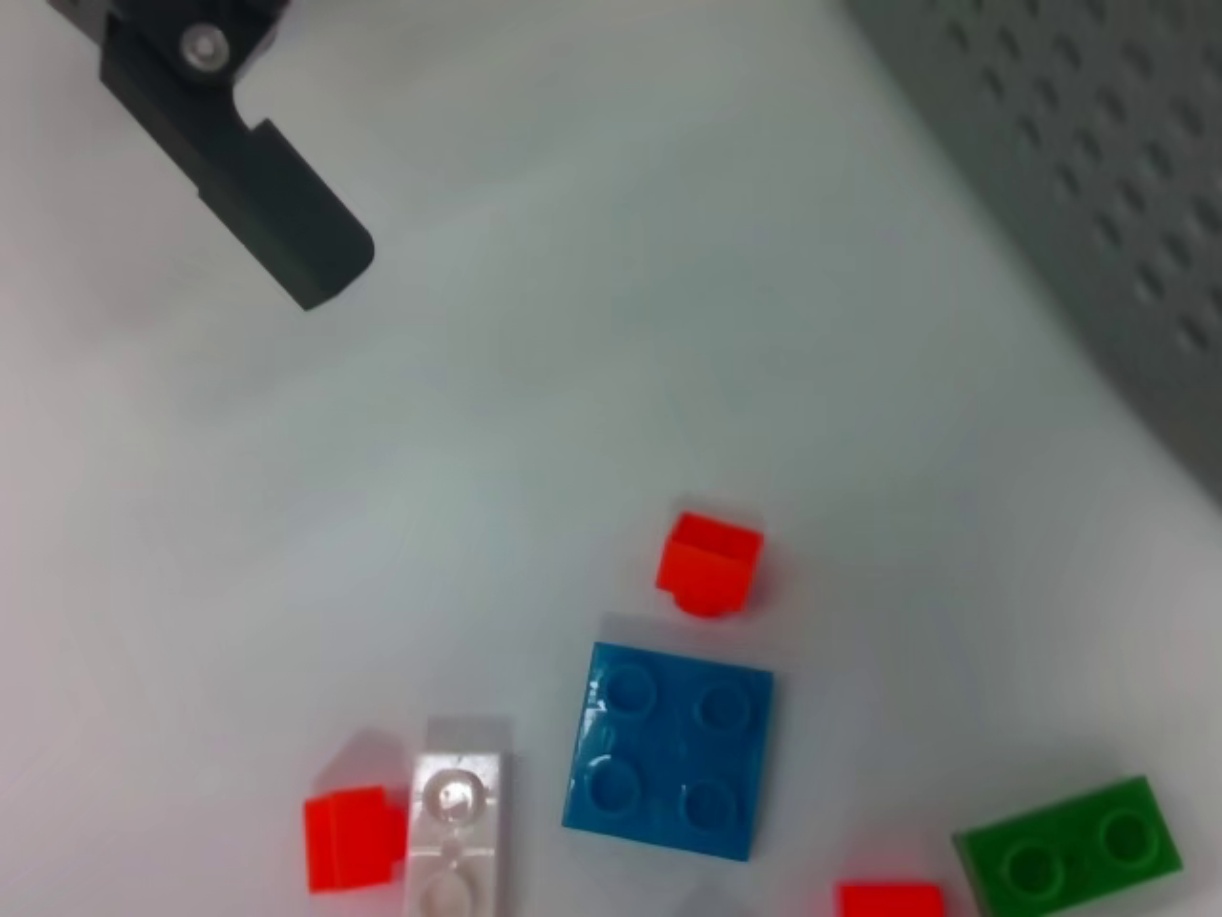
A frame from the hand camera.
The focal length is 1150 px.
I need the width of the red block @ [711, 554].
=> 1.5 centimetres
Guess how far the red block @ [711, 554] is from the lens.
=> 19.5 centimetres
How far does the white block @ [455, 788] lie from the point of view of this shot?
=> 19.7 centimetres
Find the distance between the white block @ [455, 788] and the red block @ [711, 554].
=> 5.9 centimetres
